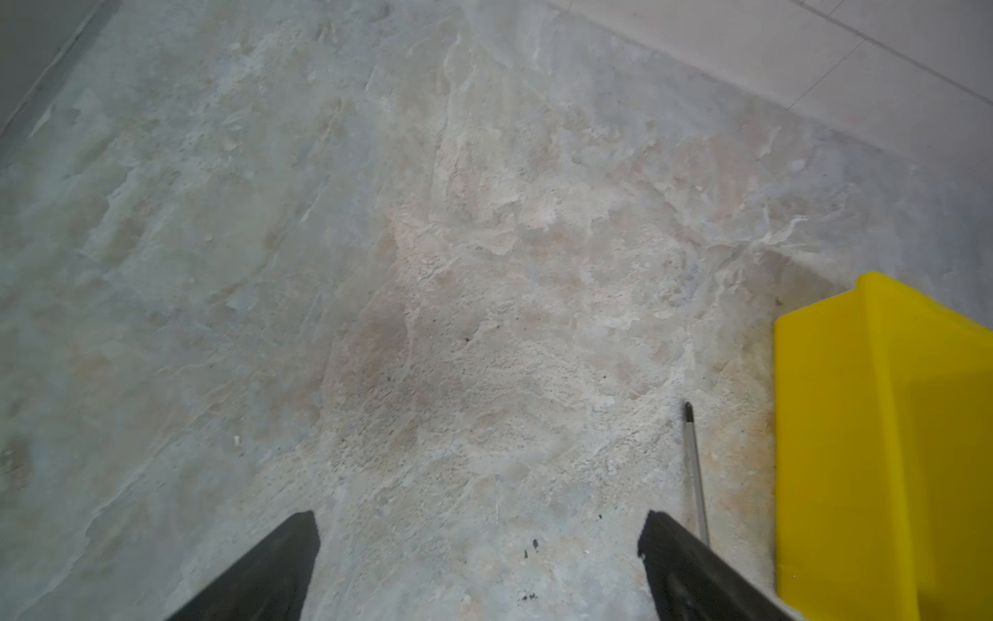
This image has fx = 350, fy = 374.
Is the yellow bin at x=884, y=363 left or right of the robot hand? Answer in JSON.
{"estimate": "right"}
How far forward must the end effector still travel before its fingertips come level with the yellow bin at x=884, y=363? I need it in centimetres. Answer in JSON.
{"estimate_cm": 12.7}
